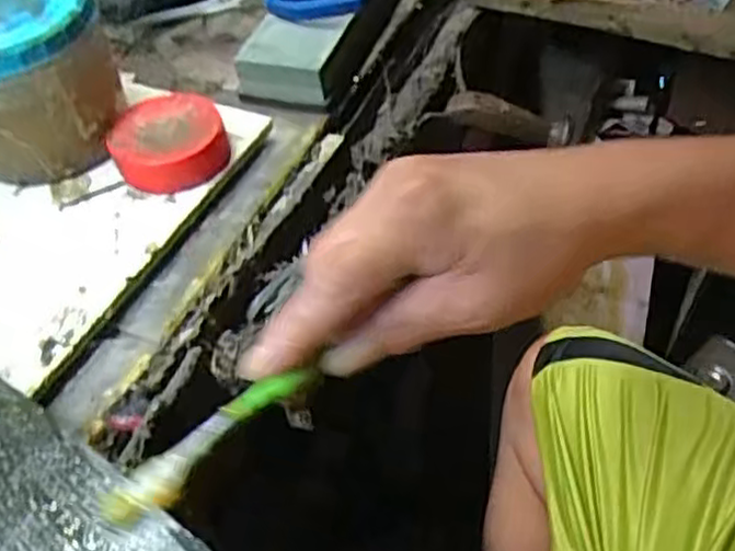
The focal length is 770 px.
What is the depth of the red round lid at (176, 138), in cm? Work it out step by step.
Opposite edges: (106, 143), (231, 144)
Physical size ≈ 7.5 cm
Size in pixels = sqrt((231 - 106)^2 + (144 - 143)^2) = 125 px
Depth = focal length * physical size / size in pixels = 770 * 7.5 / 125 = 46.2 cm
